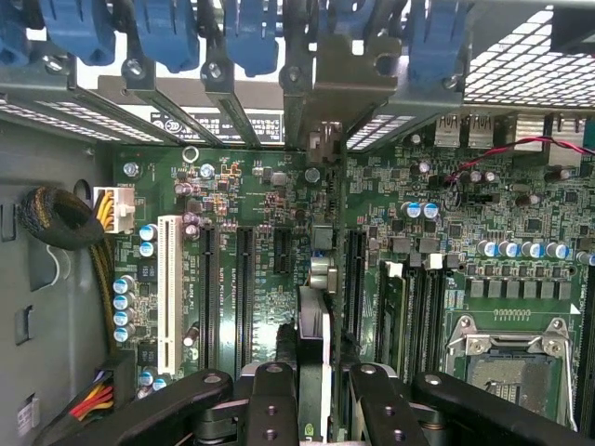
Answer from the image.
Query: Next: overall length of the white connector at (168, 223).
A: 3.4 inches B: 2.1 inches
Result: A
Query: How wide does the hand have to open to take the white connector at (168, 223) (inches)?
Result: 0.5 inches
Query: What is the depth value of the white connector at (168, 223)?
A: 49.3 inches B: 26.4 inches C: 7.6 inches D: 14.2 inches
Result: C
